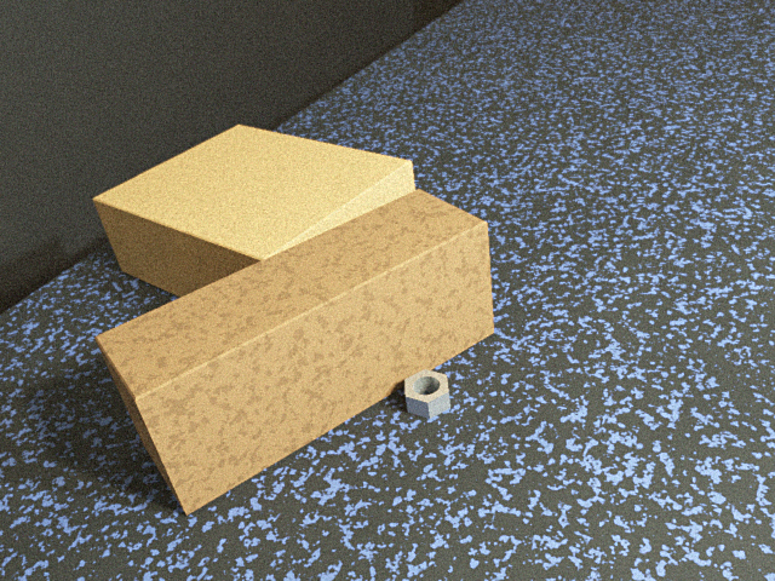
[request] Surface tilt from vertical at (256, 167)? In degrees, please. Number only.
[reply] 90
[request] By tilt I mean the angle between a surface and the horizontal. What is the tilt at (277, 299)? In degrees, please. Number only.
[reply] 0
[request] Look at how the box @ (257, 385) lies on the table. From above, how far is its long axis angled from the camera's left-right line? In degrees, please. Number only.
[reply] 36
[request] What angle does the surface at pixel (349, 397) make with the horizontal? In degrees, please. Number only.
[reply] 90
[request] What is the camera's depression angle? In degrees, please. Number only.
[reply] 34
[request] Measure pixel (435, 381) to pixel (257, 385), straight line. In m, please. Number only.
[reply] 0.08
